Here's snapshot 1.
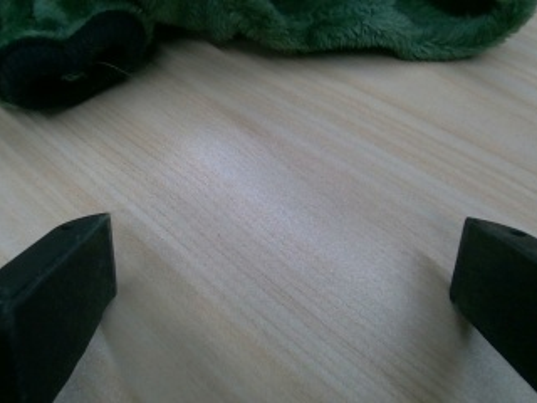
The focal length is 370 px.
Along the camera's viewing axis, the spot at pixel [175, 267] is 10.1 cm out.
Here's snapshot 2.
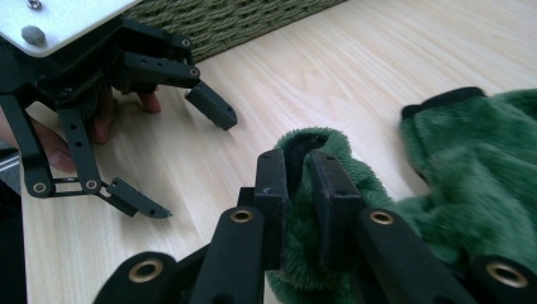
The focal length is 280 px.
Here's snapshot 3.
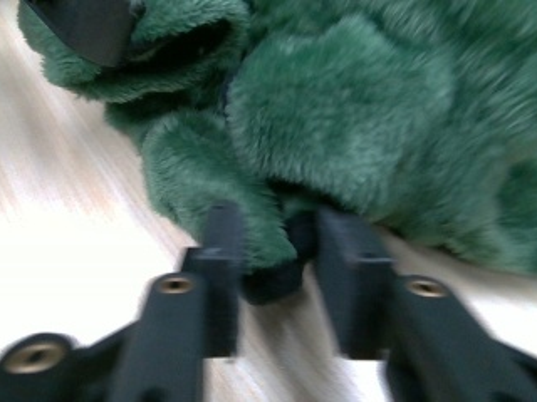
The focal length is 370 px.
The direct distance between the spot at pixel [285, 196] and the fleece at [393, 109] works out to 3.8 cm.
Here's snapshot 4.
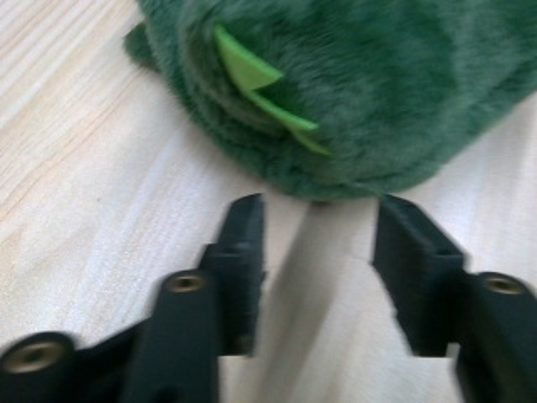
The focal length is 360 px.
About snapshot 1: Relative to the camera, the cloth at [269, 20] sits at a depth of 12.9 cm.
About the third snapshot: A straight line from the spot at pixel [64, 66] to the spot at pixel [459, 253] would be 13.9 cm long.
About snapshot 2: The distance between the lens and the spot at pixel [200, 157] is 21.3 cm.
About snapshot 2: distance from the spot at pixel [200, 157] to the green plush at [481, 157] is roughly 18.0 cm
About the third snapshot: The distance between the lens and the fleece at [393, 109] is 10.1 cm.
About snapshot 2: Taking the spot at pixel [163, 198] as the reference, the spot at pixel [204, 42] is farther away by 6.4 cm.
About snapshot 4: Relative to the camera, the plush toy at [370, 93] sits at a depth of 10.3 cm.
